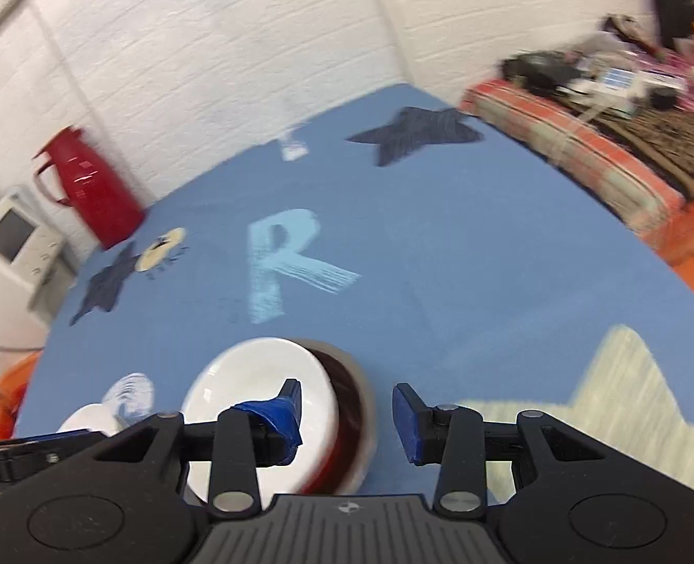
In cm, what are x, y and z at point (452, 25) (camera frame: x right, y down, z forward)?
(24.5, -60.5, 74.1)

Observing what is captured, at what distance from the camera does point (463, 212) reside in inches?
15.10

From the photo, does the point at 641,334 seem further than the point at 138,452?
Yes

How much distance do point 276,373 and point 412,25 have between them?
2.711 feet

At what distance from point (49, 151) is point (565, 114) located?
1066 millimetres

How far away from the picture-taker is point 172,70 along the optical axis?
692 mm

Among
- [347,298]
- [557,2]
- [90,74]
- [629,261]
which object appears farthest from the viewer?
[557,2]

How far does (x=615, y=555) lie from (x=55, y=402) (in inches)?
25.13

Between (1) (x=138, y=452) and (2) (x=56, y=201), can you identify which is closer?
(1) (x=138, y=452)

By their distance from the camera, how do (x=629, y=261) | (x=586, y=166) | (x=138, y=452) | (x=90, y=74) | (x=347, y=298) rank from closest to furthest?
1. (x=138, y=452)
2. (x=629, y=261)
3. (x=347, y=298)
4. (x=586, y=166)
5. (x=90, y=74)

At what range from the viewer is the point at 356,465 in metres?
0.196

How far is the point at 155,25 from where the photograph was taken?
61.6 cm

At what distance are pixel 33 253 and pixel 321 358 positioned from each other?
869mm

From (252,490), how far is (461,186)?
1.350ft

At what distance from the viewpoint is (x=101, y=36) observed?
1.934 feet

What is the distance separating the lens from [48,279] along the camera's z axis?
781mm

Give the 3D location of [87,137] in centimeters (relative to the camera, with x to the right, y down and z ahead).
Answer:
(-61.2, -34.6, 71.9)

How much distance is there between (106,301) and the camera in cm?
58.2

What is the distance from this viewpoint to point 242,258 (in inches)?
19.02

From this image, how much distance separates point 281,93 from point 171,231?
15.39 inches

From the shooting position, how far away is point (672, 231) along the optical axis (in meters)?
0.409

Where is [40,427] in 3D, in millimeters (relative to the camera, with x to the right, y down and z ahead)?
(-458, 211, 409)

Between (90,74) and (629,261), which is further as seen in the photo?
(90,74)
